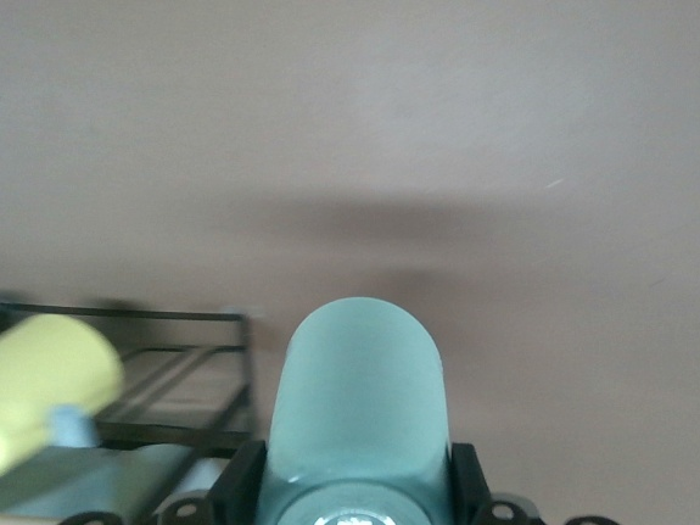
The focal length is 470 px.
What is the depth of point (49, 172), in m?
0.363
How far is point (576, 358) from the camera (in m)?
0.377
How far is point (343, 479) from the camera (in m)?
0.126
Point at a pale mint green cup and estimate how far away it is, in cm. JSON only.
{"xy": [356, 508], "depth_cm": 12.7}
